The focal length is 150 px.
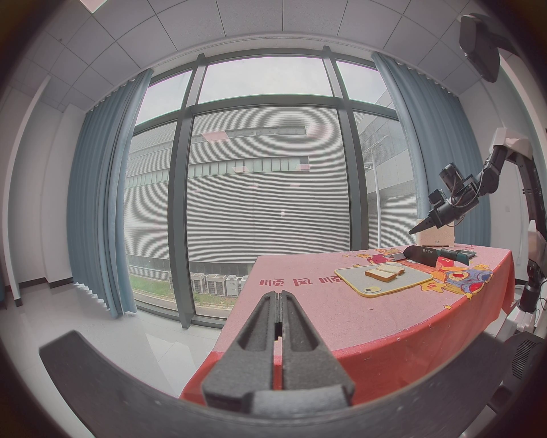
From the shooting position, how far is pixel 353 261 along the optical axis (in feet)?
1.796

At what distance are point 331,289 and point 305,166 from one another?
3.423 ft

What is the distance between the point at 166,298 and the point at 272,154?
66.58 inches

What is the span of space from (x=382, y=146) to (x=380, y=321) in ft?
4.822

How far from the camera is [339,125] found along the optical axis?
1.168 m

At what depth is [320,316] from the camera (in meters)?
0.231

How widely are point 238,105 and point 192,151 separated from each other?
1.998 ft

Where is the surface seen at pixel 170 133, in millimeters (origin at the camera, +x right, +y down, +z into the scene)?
(-1029, -841, 1166)

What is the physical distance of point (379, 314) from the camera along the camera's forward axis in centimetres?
20.5

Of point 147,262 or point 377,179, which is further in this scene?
point 147,262

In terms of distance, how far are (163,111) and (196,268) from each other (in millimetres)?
1691

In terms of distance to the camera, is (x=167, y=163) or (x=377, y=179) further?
(x=167, y=163)

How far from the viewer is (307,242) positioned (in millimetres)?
1171

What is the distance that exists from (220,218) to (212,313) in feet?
2.945

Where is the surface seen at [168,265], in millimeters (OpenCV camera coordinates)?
(-971, 429, 1156)

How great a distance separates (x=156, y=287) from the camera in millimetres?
1163

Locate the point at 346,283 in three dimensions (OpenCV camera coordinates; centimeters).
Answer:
(19.5, 17.5, 35.6)

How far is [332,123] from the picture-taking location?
1.170 m

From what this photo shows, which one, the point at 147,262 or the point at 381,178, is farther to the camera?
the point at 147,262

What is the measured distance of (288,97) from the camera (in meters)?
1.131

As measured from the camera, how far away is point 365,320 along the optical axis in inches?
7.81
